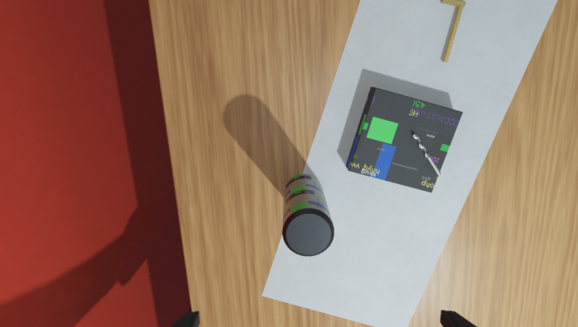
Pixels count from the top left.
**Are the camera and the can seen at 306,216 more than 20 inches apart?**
no

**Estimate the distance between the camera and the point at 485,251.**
20 inches

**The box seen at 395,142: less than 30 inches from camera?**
yes

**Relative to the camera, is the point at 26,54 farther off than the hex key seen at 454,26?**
yes

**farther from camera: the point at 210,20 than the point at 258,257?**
no

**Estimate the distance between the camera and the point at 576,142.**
18 inches

